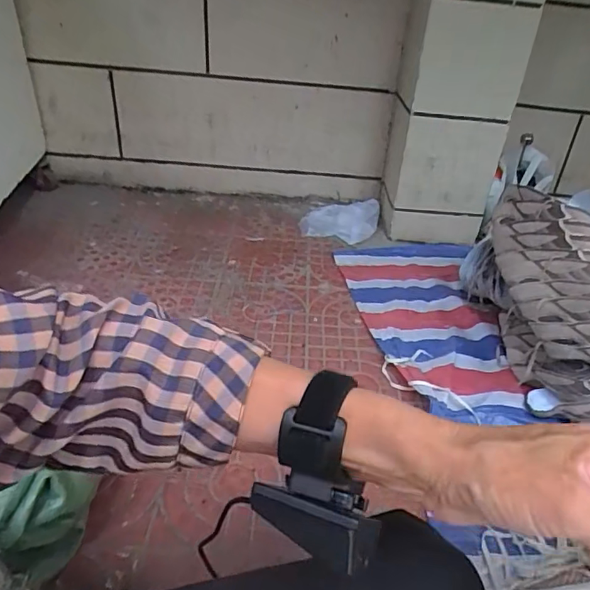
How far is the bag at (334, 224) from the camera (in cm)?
171.3
